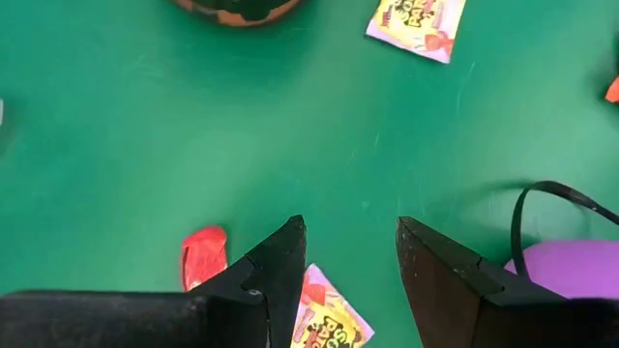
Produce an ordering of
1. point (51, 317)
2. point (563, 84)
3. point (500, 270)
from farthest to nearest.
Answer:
point (563, 84) > point (500, 270) > point (51, 317)

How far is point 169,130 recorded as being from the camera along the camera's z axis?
23.8 centimetres

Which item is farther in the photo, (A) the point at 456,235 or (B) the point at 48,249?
(A) the point at 456,235

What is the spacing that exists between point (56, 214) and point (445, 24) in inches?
13.99

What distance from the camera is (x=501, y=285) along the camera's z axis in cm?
6.0

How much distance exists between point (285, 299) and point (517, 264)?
0.674ft

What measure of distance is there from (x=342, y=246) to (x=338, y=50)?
0.548ft

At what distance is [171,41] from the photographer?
0.24m

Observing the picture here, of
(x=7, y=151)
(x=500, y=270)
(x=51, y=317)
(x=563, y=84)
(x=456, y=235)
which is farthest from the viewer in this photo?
(x=563, y=84)

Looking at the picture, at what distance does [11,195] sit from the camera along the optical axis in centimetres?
21.5

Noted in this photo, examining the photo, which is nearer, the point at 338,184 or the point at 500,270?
the point at 500,270

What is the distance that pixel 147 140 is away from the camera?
234 mm

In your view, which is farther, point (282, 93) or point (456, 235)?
point (456, 235)

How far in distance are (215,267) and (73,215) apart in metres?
0.11

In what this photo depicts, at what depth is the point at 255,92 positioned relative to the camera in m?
0.25

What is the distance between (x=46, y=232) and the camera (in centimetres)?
21.8

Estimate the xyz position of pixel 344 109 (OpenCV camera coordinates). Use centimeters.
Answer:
(2.8, -5.8, 26.7)

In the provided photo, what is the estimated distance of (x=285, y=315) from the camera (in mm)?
76

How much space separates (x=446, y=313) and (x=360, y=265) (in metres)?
0.20

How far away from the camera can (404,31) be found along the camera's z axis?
280 millimetres

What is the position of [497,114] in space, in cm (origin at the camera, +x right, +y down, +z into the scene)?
(17.8, -6.0, 29.8)

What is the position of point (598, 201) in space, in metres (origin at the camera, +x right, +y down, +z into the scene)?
(0.293, 0.025, 0.317)

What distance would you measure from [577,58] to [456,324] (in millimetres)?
387
